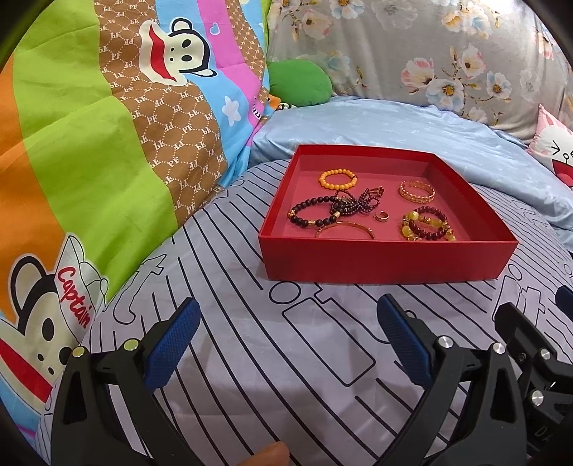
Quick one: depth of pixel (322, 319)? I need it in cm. 15.1
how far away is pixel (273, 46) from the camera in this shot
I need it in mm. 745
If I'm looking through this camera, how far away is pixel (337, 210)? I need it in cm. 24.7
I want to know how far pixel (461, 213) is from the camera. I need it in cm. 21.7
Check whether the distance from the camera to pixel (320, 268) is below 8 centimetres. Nope.
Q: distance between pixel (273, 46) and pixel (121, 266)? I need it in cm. 105.5
